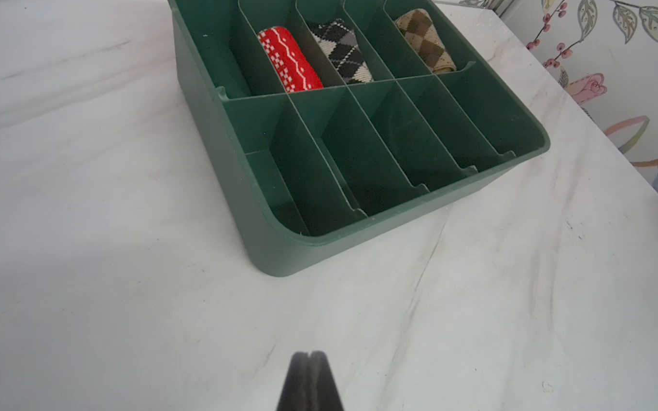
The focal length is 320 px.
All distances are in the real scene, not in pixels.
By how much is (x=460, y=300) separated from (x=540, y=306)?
0.317 feet

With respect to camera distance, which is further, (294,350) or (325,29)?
(325,29)

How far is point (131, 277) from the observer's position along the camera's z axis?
210 millimetres

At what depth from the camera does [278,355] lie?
22.3cm

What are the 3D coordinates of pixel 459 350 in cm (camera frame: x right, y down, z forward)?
(10.5, 11.0, 27.7)

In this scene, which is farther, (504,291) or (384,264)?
(504,291)

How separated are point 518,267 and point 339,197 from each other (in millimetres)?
233

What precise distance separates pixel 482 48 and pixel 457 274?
1.463 feet

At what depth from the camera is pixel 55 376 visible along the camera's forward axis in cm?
17.4

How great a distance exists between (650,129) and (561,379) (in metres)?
0.54

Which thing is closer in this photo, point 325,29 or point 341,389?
point 341,389

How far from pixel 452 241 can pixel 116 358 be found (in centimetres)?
29.0

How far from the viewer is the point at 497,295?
0.32 m

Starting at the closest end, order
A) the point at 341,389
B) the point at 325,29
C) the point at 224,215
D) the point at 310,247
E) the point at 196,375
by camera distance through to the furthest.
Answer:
the point at 310,247 → the point at 196,375 → the point at 341,389 → the point at 224,215 → the point at 325,29

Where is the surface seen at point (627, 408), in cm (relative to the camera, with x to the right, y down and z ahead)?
(26.5, 16.8, 31.5)

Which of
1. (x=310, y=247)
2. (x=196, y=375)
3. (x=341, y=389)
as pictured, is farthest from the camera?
(x=341, y=389)

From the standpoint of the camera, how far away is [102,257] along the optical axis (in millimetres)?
209

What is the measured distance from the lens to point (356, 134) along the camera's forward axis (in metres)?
0.28

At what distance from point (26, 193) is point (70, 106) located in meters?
0.08

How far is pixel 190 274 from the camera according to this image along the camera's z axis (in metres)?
0.23

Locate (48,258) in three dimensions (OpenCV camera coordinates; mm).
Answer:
(-178, 31, 197)

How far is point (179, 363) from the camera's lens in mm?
199

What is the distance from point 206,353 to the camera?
20.7 centimetres
